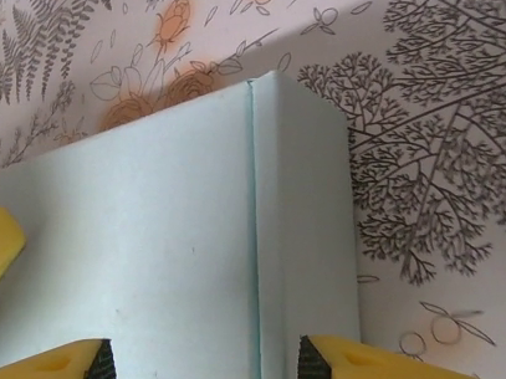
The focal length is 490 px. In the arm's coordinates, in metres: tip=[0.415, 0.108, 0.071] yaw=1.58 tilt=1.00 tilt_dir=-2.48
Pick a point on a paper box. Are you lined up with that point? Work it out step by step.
Paper box: at (190, 231)
Spot straight below the gripper: (255, 354)
Gap right in the picture ≈ -0.017 m
Gap up in the picture ≈ 0.029 m
Picture right, in the arm's axes = (cos(yaw), sin(yaw)) = (cos(1.58), sin(1.58)) = (-0.009, 1.000)
Picture up, in the arm's axes = (-sin(yaw), cos(yaw)) = (-1.000, -0.009)
Move = gap right × picture right + gap up × picture up = -0.017 × (-0.009, 1.000) + 0.029 × (-1.000, -0.009) = (-0.029, -0.017) m
New position = tip + move = (0.415, 0.108) + (-0.029, -0.017) = (0.386, 0.091) m
Length of the move = √((-0.029)² + (-0.017)²) = 0.034 m
Lined up (within 0.02 m)? 0.034 ≥ 0.02, so no
